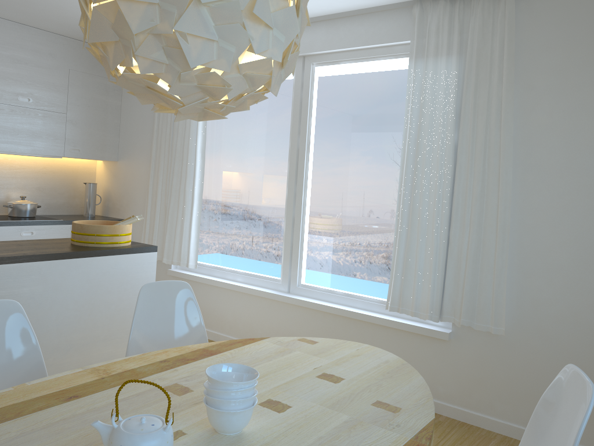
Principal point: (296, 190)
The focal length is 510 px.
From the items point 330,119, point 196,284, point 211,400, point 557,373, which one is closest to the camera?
point 211,400

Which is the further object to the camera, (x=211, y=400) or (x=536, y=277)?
(x=536, y=277)

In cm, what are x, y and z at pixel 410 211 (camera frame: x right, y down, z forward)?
(75, 14, 339)

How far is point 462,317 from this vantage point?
3134mm

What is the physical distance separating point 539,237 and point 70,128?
425 centimetres

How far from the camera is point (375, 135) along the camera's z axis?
378cm

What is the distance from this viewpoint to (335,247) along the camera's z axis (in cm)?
395

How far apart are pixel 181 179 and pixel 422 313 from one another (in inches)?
99.2

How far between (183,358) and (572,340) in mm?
2209

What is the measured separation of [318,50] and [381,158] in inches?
39.4

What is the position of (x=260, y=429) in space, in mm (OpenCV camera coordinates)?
(-104, 673, 1447)

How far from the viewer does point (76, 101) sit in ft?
16.6

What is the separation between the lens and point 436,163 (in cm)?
331

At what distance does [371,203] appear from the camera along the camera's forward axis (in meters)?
3.78

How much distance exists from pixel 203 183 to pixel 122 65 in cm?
356

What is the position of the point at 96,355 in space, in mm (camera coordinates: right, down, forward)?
(-1226, 1009, 3141)

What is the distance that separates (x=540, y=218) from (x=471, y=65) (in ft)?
3.37

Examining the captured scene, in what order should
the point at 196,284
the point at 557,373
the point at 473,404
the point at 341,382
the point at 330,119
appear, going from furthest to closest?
the point at 196,284, the point at 330,119, the point at 473,404, the point at 557,373, the point at 341,382

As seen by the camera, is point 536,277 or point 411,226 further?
point 411,226

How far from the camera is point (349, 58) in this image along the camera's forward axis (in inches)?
153

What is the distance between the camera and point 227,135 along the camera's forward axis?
466 centimetres

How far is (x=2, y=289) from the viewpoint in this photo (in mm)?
2672

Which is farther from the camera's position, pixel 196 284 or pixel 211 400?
pixel 196 284
